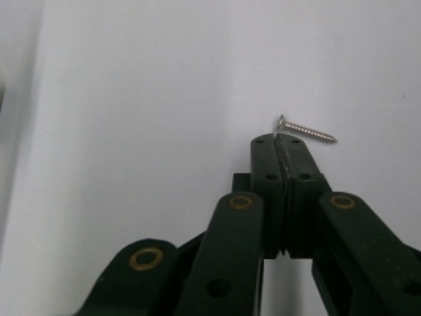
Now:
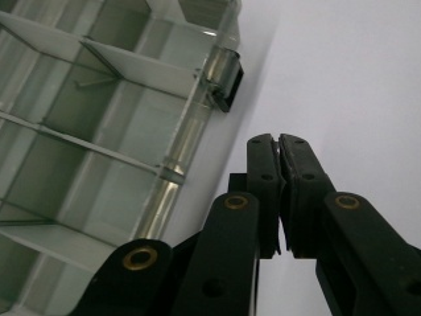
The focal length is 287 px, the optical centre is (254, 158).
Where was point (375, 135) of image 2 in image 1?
[213, 116]
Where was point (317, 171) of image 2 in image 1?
on the gripper
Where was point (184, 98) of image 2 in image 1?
out of view
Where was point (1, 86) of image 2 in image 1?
out of view
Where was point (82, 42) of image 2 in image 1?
out of view
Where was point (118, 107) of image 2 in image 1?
out of view
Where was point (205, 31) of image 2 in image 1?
out of view
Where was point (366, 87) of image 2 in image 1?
[187, 54]
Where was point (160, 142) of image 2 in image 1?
out of view
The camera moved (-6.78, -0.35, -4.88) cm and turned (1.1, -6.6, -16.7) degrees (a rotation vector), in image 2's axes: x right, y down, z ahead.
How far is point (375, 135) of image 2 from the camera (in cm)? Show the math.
Match in image 1: (213, 116)
Lens distortion: small
Corrected for the turn = (213, 116) rotated by (-1.1, 6.6, 16.7) degrees = (259, 117)
Disparity in x = 259 - 375 = -116 px
Pixels from centre = 259 - 254 = 5 px
Depth = (focal length * move right - pixels from centre * move ahead) / disparity = (287 * (-6.78) - 5 * (-4.88)) / (-116) = (-1945.86 - (-24.4)) / (-116) = -1921.46 / (-116) = 16.6 cm
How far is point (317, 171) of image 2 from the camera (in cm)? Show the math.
Match in image 1: it moves with the camera, so can't triangulate
Estimated depth ≈ 8.5 cm
